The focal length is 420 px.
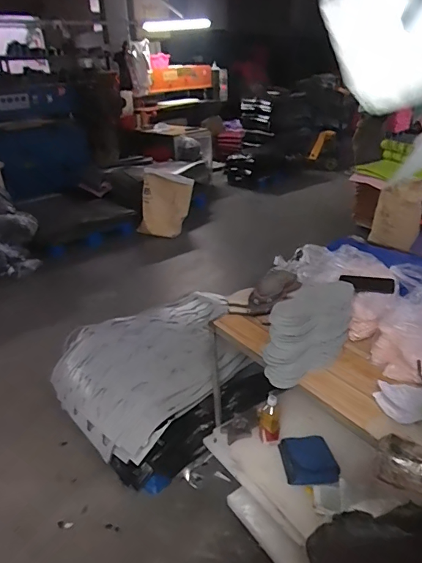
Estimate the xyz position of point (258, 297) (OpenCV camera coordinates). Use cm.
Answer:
(15.2, 5.0, 135.0)

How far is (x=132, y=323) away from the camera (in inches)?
71.97

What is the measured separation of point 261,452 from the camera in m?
1.380

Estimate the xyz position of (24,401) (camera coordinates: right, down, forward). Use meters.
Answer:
(-0.791, 0.508, 1.793)

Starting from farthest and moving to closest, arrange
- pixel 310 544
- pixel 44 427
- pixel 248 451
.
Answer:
pixel 44 427, pixel 248 451, pixel 310 544

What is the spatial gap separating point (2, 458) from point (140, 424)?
67.8 cm

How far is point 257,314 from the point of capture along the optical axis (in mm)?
1374

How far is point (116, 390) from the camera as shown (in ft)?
5.020

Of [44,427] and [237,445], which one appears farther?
[44,427]

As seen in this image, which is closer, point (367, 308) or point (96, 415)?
point (367, 308)

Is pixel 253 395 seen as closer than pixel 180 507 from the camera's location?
No

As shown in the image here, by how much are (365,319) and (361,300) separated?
67 millimetres

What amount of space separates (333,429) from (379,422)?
0.599 metres

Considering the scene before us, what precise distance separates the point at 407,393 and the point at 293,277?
54.4 centimetres

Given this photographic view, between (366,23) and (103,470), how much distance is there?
176.1 cm

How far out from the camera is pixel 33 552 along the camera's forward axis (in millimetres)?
1375

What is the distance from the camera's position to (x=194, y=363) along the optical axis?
1.580m

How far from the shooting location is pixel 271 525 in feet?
4.221

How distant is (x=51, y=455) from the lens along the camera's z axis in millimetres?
1713

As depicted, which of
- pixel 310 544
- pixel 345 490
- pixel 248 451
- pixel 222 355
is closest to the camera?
pixel 310 544

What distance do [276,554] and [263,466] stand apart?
9.48 inches

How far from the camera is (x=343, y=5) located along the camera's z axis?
0.264 m

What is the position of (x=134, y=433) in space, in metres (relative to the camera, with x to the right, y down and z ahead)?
(-0.251, 0.497, 1.381)
